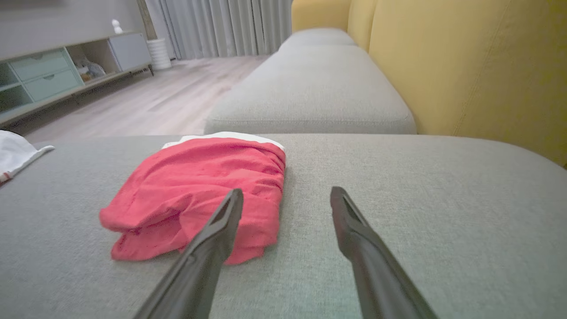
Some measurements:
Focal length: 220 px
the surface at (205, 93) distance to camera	190.7 cm.
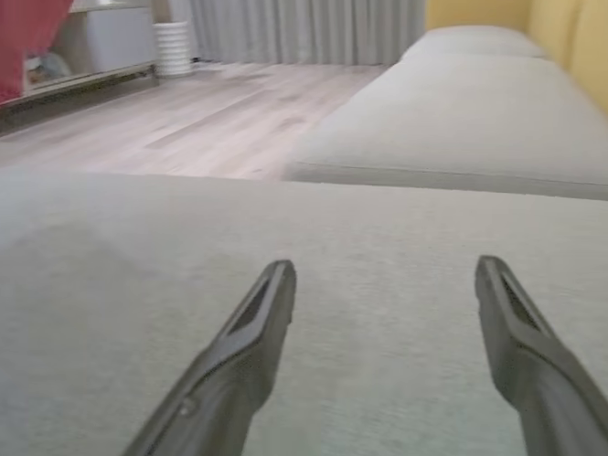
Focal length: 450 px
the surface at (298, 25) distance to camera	366.6 cm.
